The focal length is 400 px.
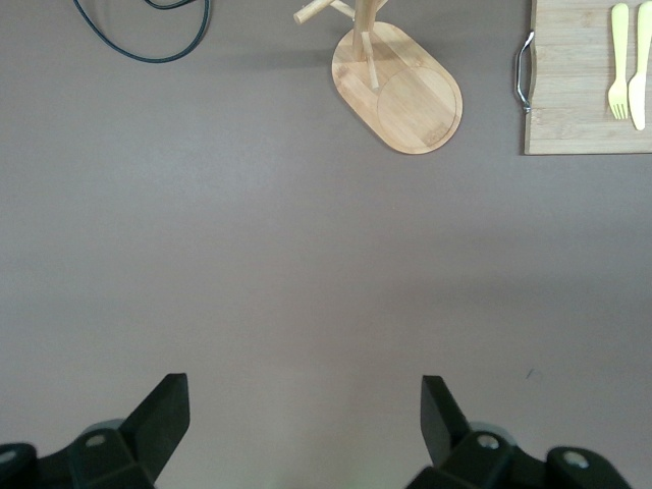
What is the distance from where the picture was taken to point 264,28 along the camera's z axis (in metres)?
0.59

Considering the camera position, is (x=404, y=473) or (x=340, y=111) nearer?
(x=340, y=111)

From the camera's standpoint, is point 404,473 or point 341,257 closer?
point 341,257

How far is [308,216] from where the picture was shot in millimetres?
632

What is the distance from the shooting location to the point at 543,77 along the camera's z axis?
0.58m

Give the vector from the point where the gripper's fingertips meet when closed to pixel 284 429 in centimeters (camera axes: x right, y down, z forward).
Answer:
(-6.7, 25.1, 51.9)

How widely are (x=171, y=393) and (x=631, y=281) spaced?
73.3 cm

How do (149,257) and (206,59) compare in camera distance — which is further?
(149,257)

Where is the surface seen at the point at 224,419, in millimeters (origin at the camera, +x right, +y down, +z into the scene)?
(-182, 296, 684)

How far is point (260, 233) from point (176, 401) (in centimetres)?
50.8

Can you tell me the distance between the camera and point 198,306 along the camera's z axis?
25.88 inches

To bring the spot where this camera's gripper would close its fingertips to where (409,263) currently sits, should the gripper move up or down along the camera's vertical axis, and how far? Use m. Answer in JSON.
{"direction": "up", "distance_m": 0.039}

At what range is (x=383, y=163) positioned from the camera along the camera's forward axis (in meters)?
0.62

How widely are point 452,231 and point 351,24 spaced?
352 millimetres

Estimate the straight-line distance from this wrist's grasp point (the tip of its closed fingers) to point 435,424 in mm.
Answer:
58

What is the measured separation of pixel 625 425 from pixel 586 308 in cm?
21.9

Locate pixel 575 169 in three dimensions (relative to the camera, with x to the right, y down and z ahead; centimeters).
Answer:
(38.2, -12.3, 60.9)

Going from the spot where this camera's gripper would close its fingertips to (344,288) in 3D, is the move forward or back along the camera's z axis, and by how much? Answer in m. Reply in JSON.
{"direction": "forward", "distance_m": 0.482}

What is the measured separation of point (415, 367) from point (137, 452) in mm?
598

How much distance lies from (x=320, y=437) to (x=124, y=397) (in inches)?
13.71

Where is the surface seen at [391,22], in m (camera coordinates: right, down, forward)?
(0.094, -0.339, 0.588)

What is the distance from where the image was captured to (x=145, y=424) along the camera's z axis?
116 millimetres

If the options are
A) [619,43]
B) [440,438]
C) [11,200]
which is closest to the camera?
[440,438]

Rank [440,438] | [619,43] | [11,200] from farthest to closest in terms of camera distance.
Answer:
[11,200] → [619,43] → [440,438]

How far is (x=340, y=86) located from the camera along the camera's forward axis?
23.37 inches

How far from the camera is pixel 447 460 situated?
0.319 feet

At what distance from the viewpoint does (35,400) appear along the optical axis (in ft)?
2.26
